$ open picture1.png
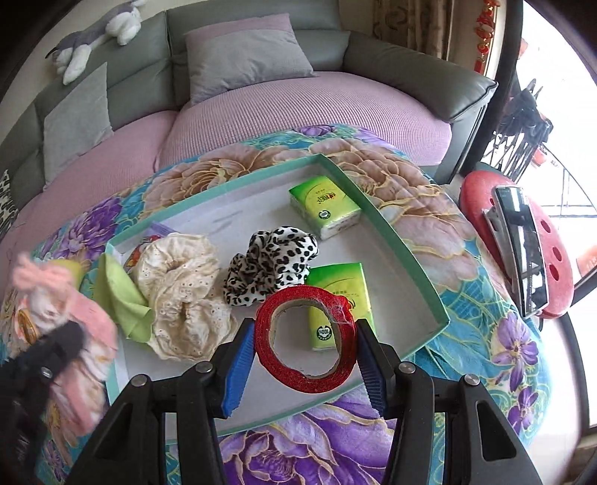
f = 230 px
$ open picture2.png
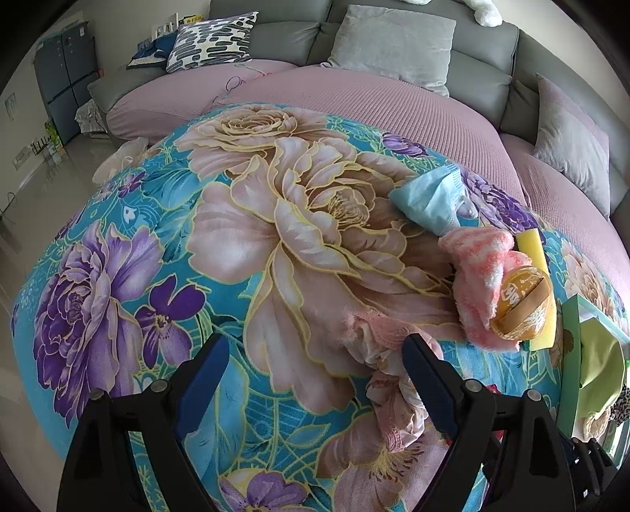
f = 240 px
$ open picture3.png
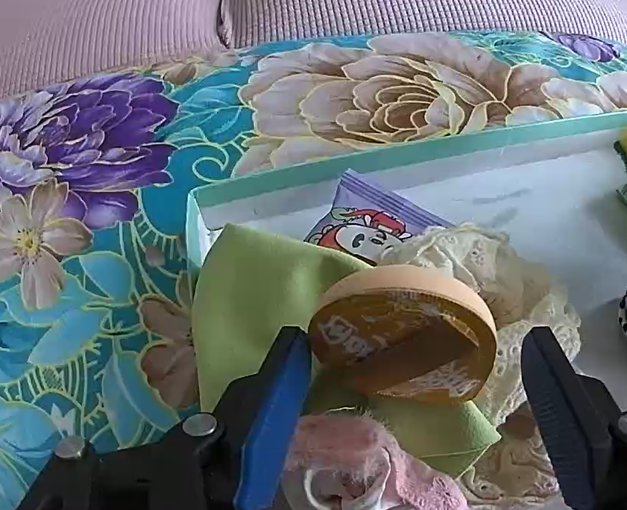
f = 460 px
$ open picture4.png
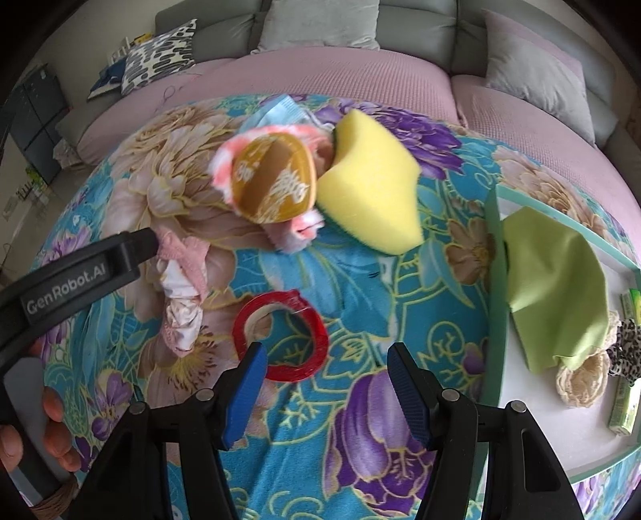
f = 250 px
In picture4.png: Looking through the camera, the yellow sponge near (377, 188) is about 129 mm away.
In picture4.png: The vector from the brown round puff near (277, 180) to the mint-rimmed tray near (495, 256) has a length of 153 mm.
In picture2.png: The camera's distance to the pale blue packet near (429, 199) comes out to 194 mm.
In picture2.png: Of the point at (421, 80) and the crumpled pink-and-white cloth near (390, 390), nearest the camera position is the crumpled pink-and-white cloth near (390, 390).
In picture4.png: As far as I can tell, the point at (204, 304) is 159 mm from the camera.
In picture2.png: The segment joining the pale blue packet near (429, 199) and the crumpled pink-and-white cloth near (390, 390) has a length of 163 mm.
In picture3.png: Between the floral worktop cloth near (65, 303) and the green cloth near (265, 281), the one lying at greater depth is the floral worktop cloth.
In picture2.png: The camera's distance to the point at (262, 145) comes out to 265 mm.
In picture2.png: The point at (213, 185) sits 221 mm from the camera.
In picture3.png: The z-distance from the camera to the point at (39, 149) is 270 mm.
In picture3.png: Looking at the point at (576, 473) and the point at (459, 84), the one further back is the point at (459, 84).
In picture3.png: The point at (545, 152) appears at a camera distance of 235 mm.
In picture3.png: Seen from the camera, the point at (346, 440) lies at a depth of 123 mm.
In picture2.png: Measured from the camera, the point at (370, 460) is 117 mm away.
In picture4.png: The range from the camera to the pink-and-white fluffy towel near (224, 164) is 120 mm.
